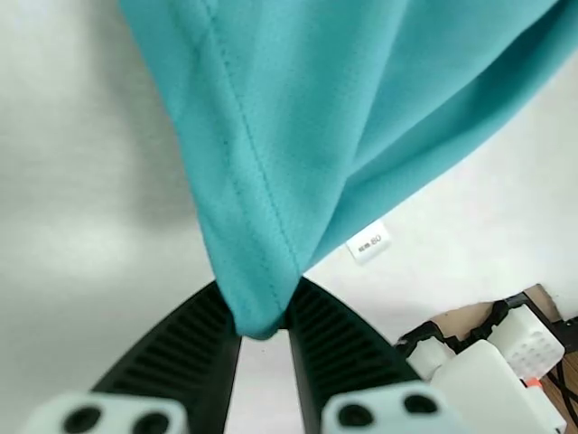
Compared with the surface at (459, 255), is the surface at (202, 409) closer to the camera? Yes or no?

Yes

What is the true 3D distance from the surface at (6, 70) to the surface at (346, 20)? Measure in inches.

3.5

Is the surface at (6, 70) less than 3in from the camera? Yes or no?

No

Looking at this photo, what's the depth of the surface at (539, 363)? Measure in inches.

9.8

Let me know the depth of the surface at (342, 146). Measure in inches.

4.3

